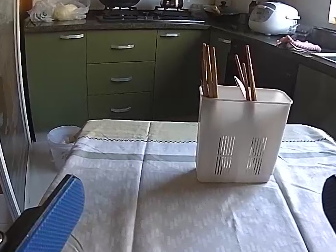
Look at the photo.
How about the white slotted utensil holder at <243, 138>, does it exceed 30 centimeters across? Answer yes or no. no
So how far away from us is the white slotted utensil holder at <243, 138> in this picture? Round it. 0.45 meters
